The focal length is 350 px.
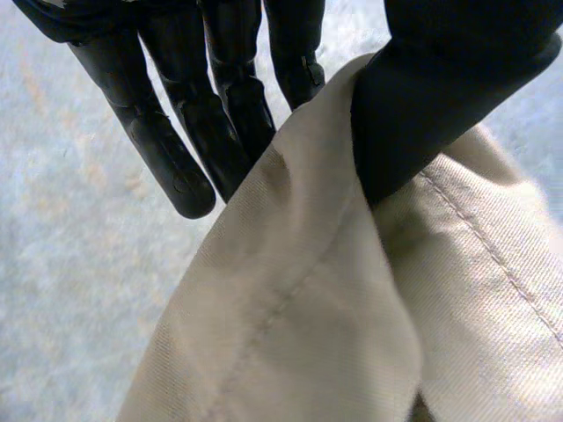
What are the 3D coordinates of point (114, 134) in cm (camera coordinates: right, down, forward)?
(-29.0, -13.9, 59.5)

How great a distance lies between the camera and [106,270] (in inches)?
23.87

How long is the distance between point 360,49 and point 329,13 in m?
0.099

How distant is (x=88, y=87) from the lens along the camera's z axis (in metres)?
0.576

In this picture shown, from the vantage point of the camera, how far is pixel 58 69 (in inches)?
22.02

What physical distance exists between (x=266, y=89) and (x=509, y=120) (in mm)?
629

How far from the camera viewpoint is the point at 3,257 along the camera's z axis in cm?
55.3

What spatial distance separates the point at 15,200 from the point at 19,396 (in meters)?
0.331

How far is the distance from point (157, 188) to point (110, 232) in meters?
0.111

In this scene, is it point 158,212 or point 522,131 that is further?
point 522,131

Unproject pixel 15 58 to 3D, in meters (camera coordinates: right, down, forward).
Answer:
(-0.420, -0.245, 0.540)

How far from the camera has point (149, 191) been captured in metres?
0.621

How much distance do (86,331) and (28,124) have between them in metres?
0.362

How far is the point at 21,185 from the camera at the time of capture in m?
0.553

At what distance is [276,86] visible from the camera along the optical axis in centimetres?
69.2

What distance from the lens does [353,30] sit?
2.430ft

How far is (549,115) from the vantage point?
0.879m

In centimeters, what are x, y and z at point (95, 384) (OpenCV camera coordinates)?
(-33.5, 30.7, 61.4)

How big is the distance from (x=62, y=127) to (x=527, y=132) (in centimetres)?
103.7

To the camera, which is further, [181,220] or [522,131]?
[522,131]

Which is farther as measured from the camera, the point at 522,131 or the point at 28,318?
the point at 522,131
